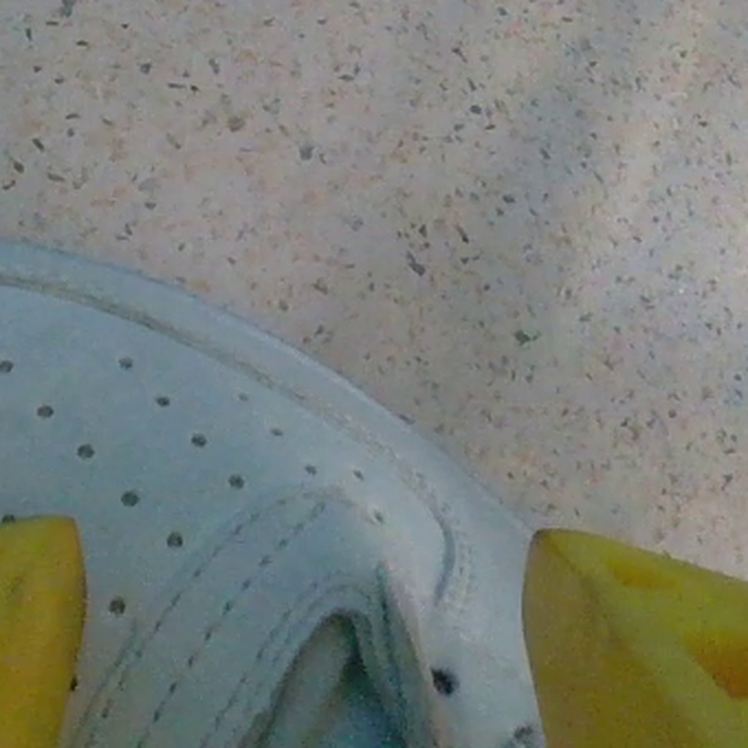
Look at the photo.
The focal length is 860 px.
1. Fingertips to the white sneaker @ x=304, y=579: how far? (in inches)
0.3in
